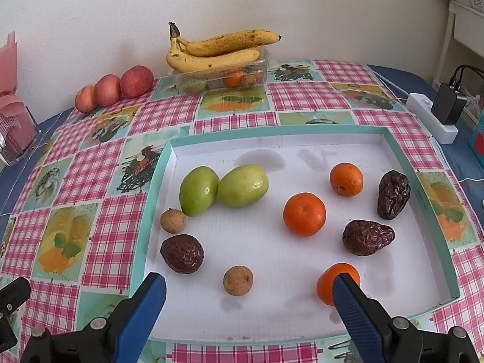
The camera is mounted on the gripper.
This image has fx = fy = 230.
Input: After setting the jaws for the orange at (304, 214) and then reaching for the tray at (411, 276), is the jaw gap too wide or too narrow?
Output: Too narrow.
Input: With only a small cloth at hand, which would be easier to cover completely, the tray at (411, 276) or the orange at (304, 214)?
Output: The orange.
